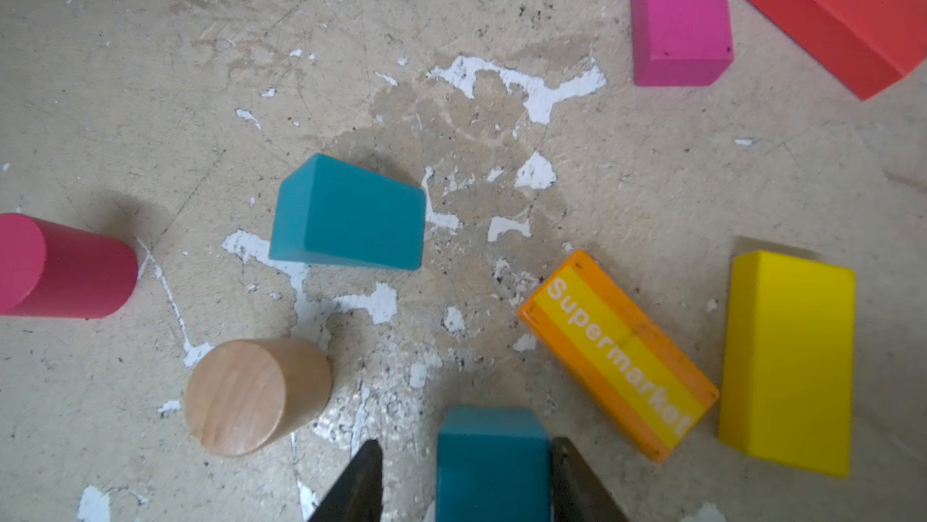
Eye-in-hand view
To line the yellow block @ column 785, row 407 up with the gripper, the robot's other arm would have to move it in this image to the left.
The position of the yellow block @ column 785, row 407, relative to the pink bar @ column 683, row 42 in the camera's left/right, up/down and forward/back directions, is 0.7 inches to the right, 4.5 inches down and 0.8 inches back.
